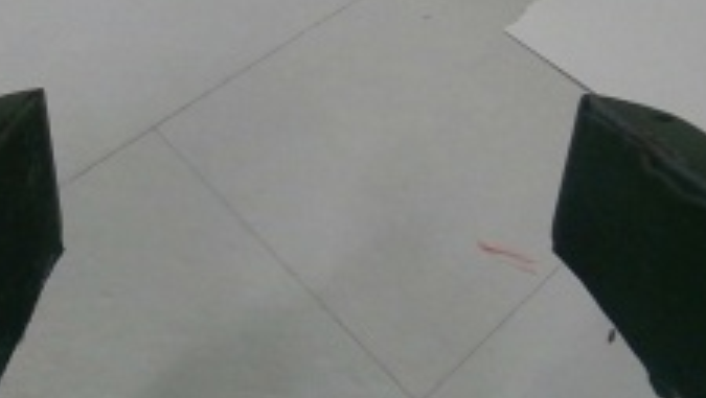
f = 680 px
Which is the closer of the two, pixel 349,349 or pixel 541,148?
When pixel 349,349 and pixel 541,148 are compared by distance to the camera, the closer is pixel 349,349.
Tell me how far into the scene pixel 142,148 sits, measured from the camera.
Pixel 142,148 sits 16.6 centimeters from the camera.
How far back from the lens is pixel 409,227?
From the look of it, pixel 409,227 is 16.2 centimeters from the camera.
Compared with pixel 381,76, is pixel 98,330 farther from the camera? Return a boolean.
false
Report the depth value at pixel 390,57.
The z-distance from the camera to pixel 390,57 is 19.0 centimeters.
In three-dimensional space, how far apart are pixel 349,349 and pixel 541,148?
A string stretched from pixel 349,349 to pixel 541,148 would measure 7.3 centimeters.
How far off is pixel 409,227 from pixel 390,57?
The estimated distance from pixel 409,227 to pixel 390,57 is 5.3 centimeters.
